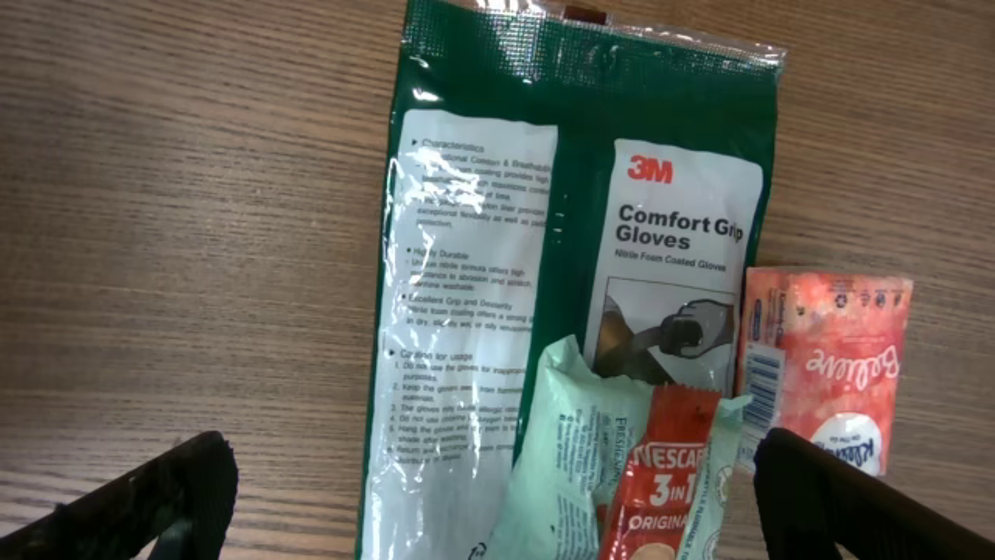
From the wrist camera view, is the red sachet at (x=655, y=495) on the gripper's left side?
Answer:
No
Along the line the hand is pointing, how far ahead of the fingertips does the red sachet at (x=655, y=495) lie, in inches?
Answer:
0.9
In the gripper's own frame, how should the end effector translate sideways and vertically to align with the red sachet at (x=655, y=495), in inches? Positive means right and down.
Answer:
[1.6, 1.4]
